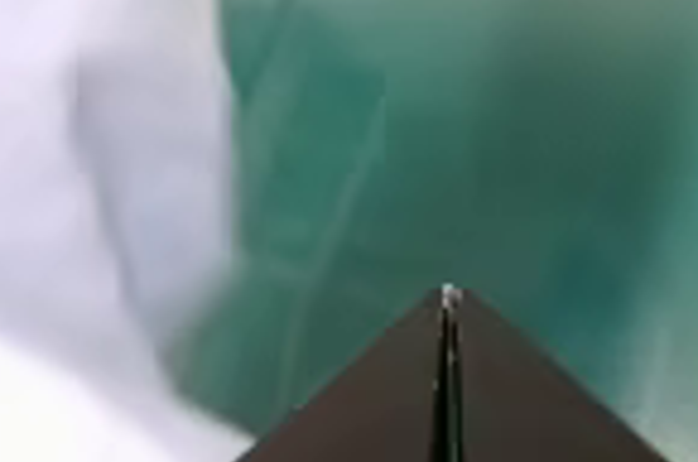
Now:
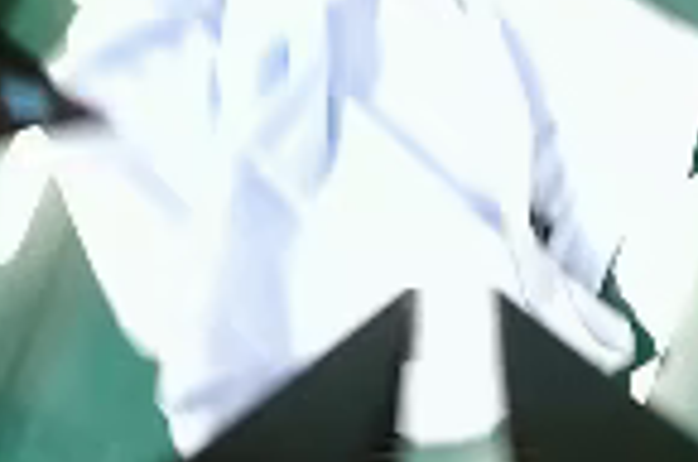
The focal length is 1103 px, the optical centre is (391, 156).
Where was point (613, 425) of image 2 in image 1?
on the gripper
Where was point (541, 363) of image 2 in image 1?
on the gripper
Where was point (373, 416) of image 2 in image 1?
on the gripper
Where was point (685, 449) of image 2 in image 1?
on the gripper
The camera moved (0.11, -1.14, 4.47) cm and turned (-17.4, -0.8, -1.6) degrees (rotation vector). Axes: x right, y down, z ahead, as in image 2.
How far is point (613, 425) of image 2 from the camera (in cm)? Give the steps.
In image 1: it moves with the camera, so can't triangulate
Depth ≈ 11.9 cm
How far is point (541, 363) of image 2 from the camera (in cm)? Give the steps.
In image 1: it moves with the camera, so can't triangulate
Depth ≈ 13.7 cm
